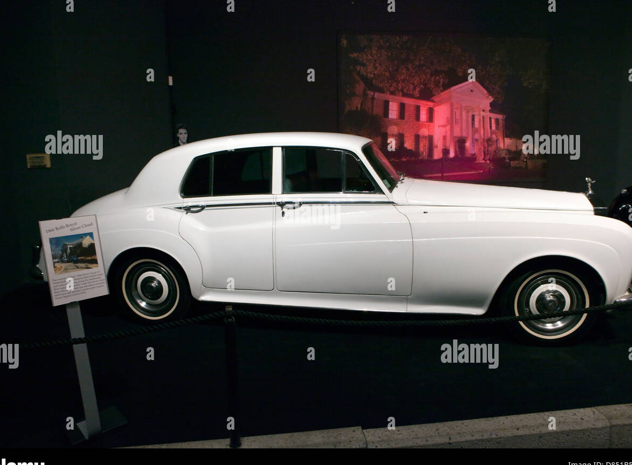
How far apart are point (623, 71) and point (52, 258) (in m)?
9.00

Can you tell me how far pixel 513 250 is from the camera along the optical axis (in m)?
4.11

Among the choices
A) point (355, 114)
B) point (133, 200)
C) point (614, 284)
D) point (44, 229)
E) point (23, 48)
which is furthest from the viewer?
point (355, 114)

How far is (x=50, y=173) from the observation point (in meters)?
6.42

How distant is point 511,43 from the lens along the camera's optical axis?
332 inches

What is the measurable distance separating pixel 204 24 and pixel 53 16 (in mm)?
2233

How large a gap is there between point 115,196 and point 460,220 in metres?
3.14

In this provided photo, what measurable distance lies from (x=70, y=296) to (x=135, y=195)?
6.12 ft

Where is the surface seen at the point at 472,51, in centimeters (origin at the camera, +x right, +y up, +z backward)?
(241, 278, -836)

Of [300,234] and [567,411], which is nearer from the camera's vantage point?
[567,411]

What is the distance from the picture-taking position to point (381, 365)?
407 cm

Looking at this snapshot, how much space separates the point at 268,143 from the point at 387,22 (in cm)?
452

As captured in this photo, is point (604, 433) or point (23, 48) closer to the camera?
point (604, 433)

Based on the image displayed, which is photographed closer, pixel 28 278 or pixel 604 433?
pixel 604 433

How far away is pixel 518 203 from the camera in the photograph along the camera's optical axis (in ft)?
14.2

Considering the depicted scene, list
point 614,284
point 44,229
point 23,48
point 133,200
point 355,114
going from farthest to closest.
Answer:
point 355,114 > point 23,48 > point 133,200 > point 614,284 > point 44,229

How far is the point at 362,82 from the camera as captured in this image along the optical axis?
27.0 feet

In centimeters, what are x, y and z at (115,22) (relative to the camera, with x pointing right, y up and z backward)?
(-251, 263, -676)

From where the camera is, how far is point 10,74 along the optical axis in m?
5.89

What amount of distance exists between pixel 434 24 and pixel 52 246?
696 centimetres

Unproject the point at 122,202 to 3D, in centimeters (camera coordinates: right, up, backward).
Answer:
(-175, 27, -485)

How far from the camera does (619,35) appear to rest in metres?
8.65

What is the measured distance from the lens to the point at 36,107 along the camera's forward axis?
6234 mm
